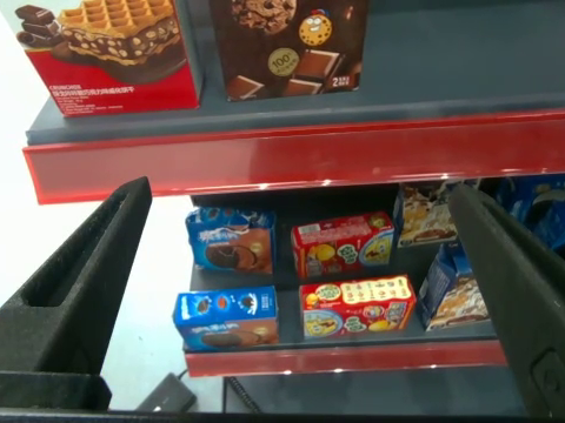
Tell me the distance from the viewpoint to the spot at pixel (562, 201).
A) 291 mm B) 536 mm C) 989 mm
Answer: B
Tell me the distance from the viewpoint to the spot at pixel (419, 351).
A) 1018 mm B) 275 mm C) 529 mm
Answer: C
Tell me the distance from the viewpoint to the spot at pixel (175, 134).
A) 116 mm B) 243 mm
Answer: B
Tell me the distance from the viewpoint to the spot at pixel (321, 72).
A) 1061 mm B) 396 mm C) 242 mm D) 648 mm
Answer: C
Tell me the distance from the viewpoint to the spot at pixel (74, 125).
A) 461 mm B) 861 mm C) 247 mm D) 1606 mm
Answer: C
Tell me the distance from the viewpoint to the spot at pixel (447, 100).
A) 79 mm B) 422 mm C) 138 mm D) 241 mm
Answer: D
